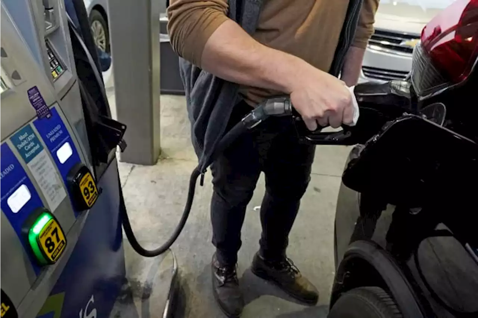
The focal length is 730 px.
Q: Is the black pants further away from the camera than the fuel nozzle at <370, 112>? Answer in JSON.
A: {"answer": true}
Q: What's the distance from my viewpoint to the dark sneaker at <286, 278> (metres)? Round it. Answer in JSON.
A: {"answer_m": 3.0}
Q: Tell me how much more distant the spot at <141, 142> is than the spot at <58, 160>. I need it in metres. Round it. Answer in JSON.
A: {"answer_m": 2.1}
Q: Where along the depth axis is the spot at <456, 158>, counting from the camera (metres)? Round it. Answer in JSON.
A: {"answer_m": 1.7}
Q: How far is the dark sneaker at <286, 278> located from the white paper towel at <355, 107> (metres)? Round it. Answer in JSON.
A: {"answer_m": 1.4}
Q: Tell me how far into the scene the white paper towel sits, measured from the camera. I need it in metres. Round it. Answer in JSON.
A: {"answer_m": 1.8}
